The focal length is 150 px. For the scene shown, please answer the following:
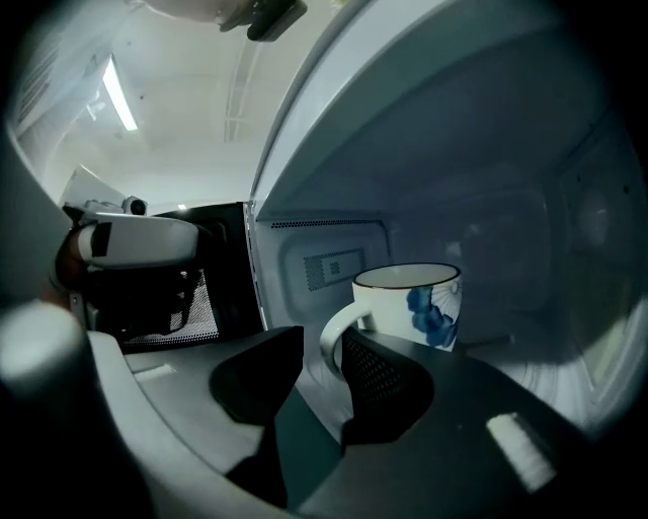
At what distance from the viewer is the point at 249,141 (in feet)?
8.401

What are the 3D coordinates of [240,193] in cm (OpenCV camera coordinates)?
(-168.2, -124.9, 271.0)

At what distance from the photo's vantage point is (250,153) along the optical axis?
2.635 m

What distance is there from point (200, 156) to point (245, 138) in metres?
0.961

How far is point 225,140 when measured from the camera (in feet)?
7.544

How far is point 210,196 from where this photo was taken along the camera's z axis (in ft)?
7.924

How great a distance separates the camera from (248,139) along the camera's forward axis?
8.350 ft

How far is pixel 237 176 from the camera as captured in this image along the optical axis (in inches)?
102.96

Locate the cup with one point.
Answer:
[410, 305]

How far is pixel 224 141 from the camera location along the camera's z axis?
91.06 inches

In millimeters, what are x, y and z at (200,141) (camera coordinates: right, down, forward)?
(-2409, -2224, 2070)

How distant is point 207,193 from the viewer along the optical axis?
2.374 meters
